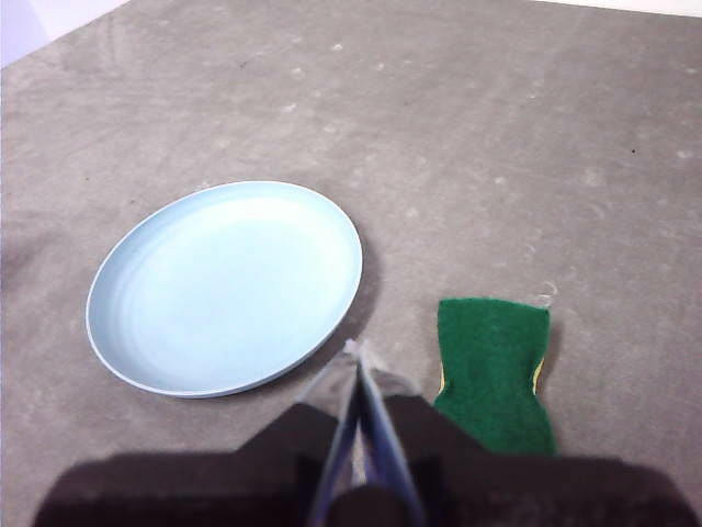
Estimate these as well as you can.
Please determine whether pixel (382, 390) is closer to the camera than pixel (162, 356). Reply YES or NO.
YES
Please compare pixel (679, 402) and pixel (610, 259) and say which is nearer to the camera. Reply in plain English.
Comparing how far pixel (679, 402) and pixel (610, 259) are from the camera, the nearer is pixel (679, 402).
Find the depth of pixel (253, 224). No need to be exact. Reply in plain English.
The depth of pixel (253, 224) is 423 mm.
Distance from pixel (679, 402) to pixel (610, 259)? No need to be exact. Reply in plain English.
A straight line from pixel (610, 259) to pixel (679, 402) would be 111 mm long.
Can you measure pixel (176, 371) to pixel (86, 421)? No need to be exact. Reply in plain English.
Between pixel (176, 371) and pixel (86, 421), the distance is 62 mm.
